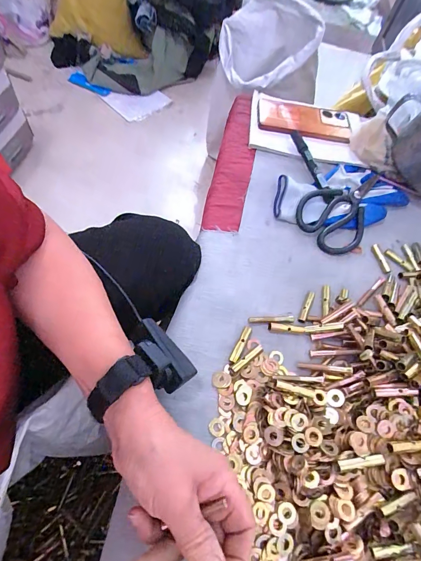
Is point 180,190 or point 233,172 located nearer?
point 233,172

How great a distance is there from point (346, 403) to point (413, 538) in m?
0.112

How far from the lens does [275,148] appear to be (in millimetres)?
509

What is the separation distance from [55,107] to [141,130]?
10.82 inches

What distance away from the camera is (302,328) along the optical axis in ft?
1.230

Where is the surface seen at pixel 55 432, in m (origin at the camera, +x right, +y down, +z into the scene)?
(-0.175, 0.172, 0.364)

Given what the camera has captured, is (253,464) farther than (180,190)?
No

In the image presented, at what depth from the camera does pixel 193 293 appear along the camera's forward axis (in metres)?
0.385

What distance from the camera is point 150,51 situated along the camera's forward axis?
106.5cm

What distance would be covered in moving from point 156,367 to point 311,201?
0.322m

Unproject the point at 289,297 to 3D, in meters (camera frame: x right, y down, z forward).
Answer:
(0.098, 0.022, 0.401)

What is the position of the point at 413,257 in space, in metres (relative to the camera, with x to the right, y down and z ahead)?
(0.282, -0.032, 0.446)

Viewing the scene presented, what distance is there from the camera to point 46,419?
33.4 centimetres

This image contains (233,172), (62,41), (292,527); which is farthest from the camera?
(62,41)

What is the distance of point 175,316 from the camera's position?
1.220 ft

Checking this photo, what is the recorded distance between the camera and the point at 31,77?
104.0cm

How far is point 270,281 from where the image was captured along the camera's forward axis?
412 mm

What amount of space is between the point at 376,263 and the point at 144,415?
0.358 metres

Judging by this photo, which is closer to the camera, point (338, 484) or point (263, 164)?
point (338, 484)

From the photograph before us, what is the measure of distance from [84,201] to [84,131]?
22.2 centimetres

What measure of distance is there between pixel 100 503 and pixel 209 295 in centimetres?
41.0

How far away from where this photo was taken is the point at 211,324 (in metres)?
0.372

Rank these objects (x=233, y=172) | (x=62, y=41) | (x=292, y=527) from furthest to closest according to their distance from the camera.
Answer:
1. (x=62, y=41)
2. (x=233, y=172)
3. (x=292, y=527)
